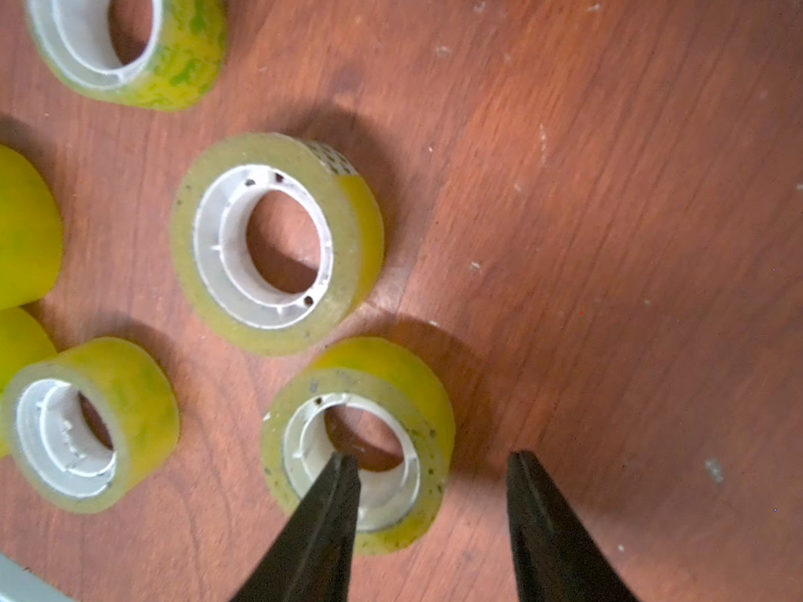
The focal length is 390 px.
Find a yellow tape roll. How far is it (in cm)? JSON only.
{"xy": [82, 473], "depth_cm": 11.7}
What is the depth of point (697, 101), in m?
0.08
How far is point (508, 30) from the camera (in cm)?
8.6
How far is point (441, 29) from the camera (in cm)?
8.8
